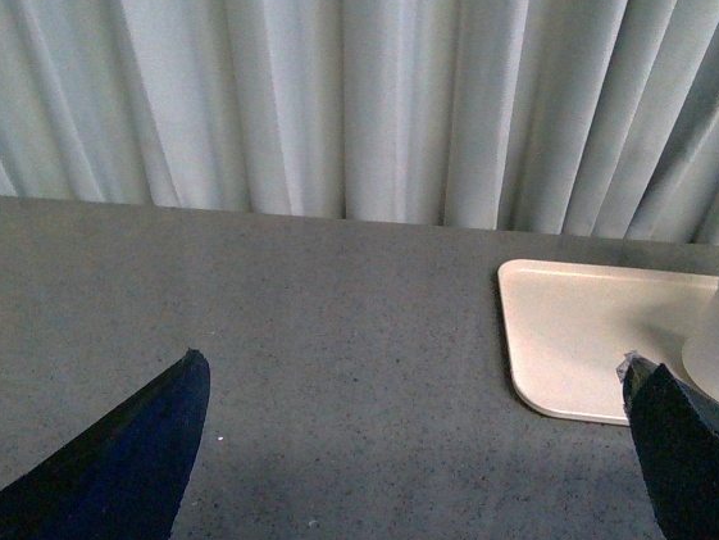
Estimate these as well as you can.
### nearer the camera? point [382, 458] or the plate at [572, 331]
point [382, 458]

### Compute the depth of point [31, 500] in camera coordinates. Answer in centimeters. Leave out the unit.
6.4

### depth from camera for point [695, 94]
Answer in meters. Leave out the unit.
0.534

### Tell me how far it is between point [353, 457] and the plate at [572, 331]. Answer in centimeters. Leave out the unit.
25.2

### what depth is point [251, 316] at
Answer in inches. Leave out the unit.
19.7

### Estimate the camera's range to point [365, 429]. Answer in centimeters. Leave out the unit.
38.4

